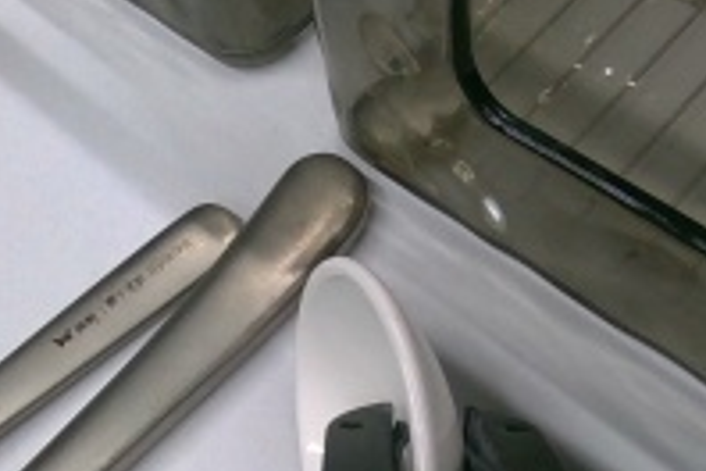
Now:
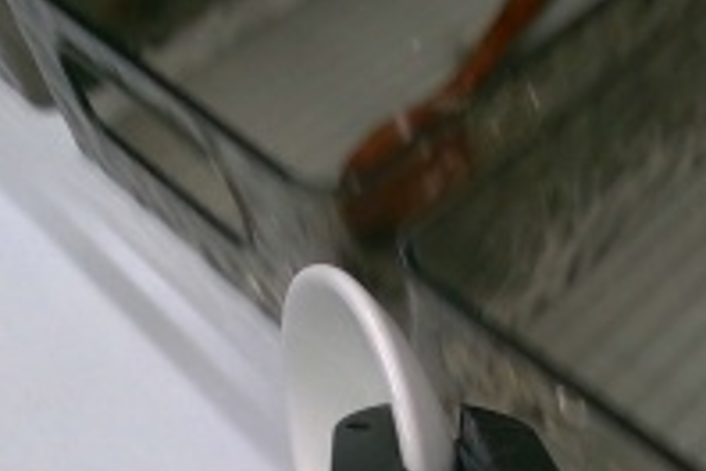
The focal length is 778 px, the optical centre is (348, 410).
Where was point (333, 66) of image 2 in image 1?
out of view
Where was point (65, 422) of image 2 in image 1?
out of view
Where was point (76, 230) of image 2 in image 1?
out of view
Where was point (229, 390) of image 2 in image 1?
[81, 105]
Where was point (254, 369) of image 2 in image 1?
[115, 73]
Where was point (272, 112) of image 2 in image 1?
out of view
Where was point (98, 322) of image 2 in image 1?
out of view
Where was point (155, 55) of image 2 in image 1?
out of view
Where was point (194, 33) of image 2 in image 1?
out of view
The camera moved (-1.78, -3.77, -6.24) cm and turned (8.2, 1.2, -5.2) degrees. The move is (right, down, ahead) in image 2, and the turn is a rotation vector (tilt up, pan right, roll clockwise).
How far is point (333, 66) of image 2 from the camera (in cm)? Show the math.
Same point in image 1: out of view, so can't triangulate
Depth: about 29.1 cm
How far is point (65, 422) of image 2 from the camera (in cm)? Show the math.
Same point in image 1: out of view, so can't triangulate
Depth: about 22.4 cm
